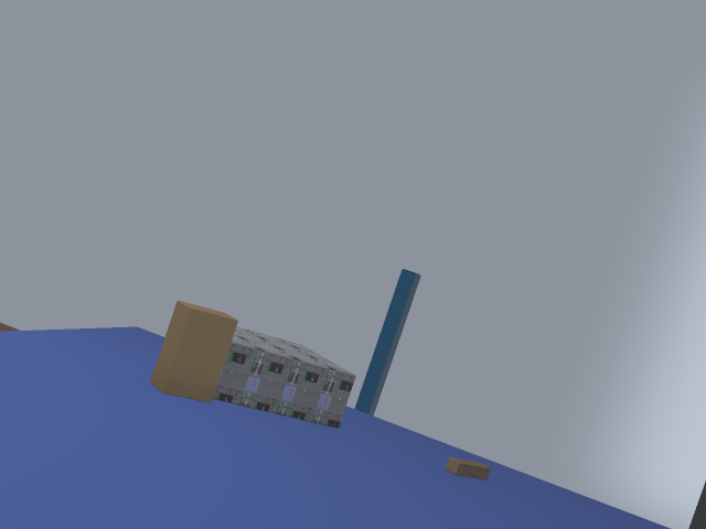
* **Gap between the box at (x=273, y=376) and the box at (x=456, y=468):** 14.6 centimetres
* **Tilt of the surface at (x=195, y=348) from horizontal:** 90°
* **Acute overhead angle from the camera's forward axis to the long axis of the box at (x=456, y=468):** 48°
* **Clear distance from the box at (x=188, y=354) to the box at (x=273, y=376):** 1.3 centimetres
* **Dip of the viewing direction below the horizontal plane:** 1°
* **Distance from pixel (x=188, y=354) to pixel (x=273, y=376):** 13.6 centimetres
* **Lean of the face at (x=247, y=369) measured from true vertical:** 0°
